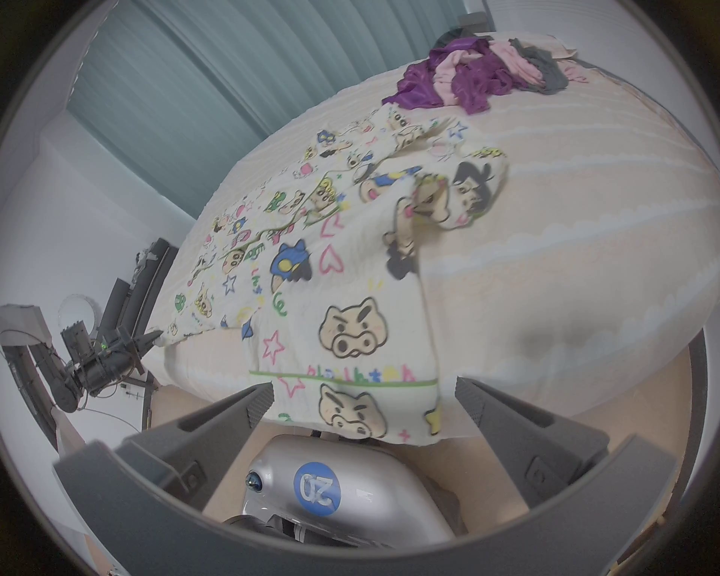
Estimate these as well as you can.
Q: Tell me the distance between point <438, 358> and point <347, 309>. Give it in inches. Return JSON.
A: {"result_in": 2.7}
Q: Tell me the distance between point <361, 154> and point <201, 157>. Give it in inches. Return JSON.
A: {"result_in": 81.9}
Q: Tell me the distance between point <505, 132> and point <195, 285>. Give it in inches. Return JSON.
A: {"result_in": 22.4}
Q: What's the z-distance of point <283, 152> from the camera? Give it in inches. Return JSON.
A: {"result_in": 20.4}
